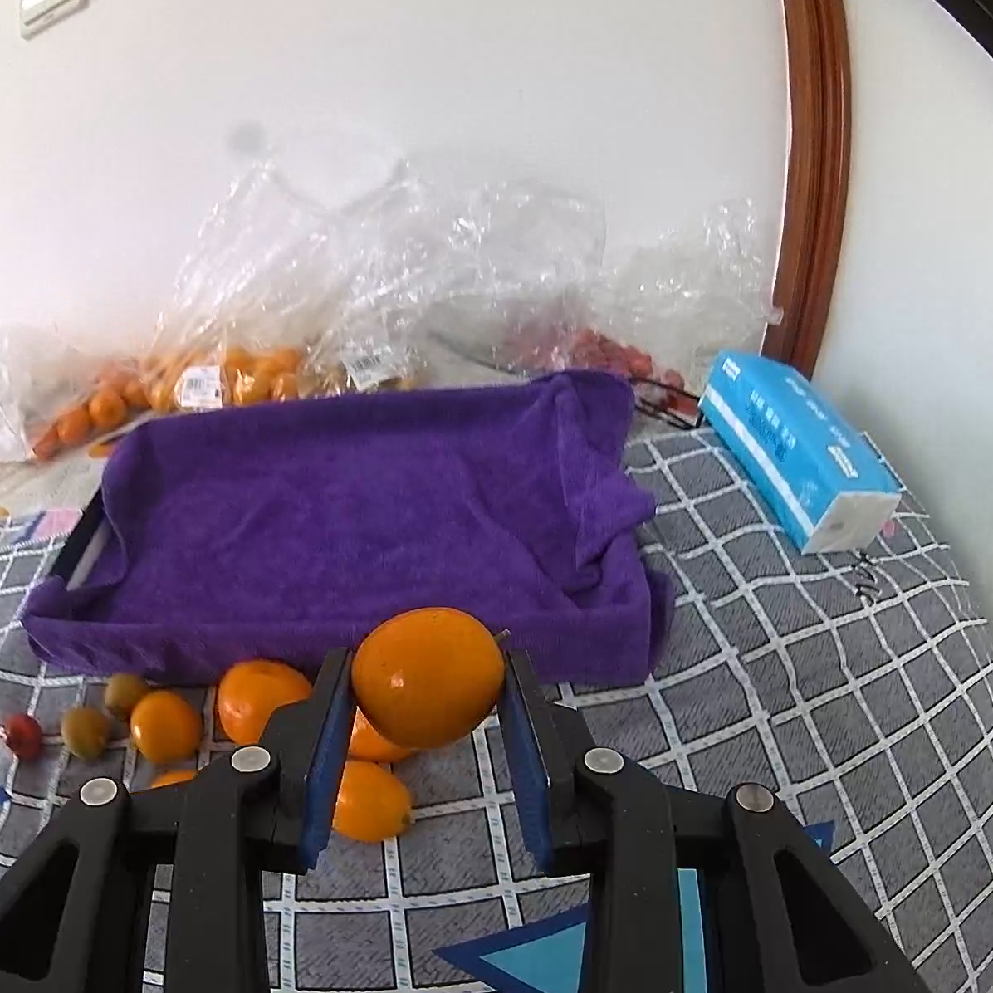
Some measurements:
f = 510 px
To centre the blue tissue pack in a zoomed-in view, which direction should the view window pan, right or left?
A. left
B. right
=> B.
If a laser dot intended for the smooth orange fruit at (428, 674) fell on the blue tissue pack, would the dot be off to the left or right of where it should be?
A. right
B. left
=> A.
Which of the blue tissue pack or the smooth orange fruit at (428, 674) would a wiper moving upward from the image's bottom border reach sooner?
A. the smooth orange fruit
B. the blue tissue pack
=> A.
